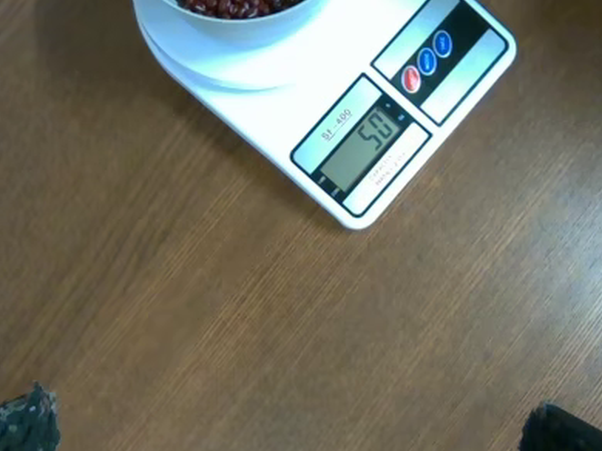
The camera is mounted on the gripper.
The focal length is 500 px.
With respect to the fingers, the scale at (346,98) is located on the right.
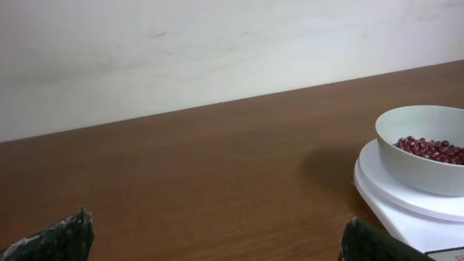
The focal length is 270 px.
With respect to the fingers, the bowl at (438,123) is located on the right.
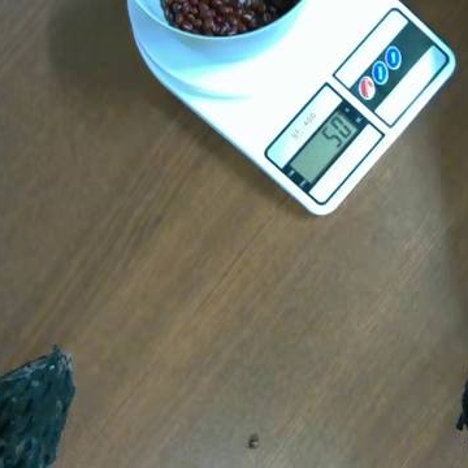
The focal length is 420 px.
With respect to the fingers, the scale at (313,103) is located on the right.
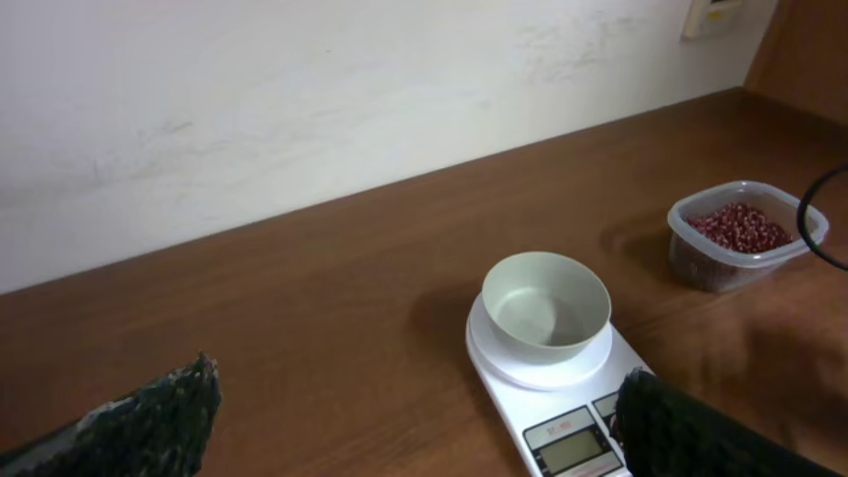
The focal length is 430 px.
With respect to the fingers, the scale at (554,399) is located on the right.
